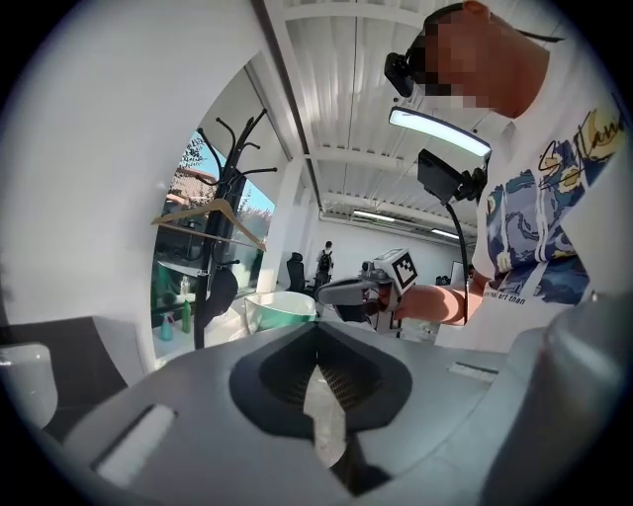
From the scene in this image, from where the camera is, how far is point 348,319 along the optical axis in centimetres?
28.3

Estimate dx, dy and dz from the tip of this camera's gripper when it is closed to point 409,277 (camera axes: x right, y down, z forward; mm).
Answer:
(161, -4, 133)

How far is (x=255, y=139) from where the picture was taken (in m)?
1.246

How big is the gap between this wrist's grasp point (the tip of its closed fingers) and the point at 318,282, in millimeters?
3156

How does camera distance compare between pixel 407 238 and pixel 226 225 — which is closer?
pixel 226 225

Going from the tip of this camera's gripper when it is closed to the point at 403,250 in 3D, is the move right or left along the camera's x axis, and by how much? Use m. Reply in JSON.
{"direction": "right", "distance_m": 0.152}

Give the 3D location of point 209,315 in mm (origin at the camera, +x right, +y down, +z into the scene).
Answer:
(-450, 276, 519)

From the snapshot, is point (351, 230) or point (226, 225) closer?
point (226, 225)

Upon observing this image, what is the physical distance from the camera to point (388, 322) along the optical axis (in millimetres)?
247

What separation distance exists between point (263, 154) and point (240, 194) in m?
0.553

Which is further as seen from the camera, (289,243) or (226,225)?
(289,243)

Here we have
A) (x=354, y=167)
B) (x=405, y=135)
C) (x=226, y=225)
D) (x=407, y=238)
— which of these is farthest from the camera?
(x=407, y=238)

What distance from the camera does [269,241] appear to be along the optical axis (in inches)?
81.50

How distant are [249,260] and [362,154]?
2.310 m

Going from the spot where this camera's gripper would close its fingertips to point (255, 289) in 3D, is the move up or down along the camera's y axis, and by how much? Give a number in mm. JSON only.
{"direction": "down", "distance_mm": 521}

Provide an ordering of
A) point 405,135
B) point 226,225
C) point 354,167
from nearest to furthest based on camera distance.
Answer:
point 226,225, point 405,135, point 354,167

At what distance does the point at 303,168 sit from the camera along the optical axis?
2478 millimetres

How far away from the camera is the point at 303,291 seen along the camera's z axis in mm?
2795

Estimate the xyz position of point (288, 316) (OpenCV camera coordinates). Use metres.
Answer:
(-0.232, 0.549, 1.154)

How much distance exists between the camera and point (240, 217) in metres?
1.454

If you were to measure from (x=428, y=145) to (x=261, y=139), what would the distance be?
2.145 m

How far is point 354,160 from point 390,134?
0.662 m

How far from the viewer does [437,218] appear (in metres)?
3.367

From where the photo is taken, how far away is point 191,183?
837mm

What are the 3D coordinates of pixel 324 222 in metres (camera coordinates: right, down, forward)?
(0.253, -0.831, 4.495)

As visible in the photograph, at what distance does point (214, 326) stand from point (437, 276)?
552.8 centimetres

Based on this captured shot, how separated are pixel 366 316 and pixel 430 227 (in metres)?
4.821
